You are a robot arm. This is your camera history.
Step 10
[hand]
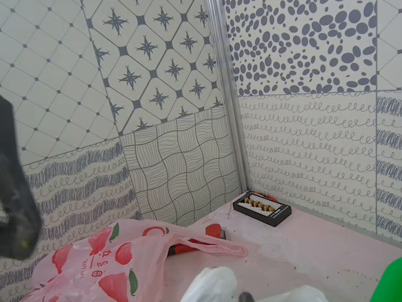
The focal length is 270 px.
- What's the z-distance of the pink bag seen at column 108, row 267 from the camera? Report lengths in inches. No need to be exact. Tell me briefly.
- Looks like 17 inches.
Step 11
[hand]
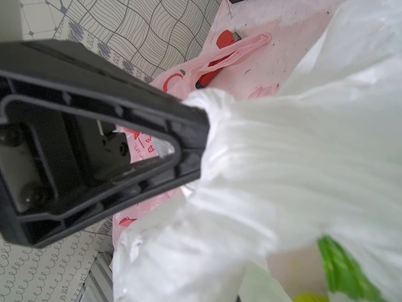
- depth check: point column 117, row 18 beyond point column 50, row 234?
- Yes
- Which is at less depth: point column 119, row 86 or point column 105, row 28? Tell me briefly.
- I'd say point column 119, row 86.
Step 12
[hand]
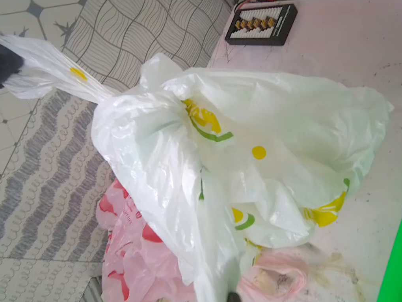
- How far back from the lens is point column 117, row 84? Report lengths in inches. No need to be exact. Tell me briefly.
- Close to 22 inches.
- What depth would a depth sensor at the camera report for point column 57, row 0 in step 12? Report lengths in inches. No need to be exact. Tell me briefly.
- It's roughly 18 inches from the lens.
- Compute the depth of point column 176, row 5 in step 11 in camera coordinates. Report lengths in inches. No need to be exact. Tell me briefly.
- It's about 25 inches away.
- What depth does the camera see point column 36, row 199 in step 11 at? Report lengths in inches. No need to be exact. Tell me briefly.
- About 4 inches from the camera.
